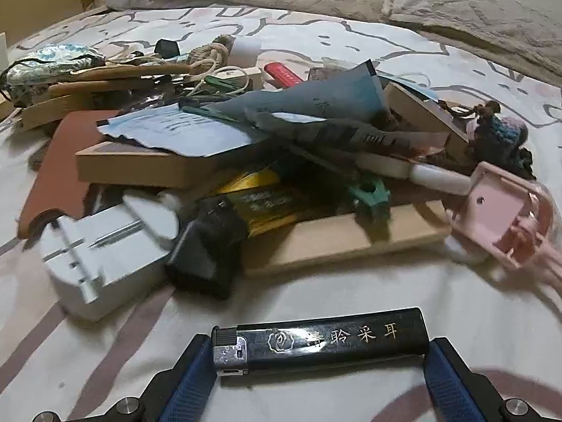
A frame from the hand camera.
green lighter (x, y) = not in this picture
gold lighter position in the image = can't see any gold lighter
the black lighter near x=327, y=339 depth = 11 cm
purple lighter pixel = not in the image
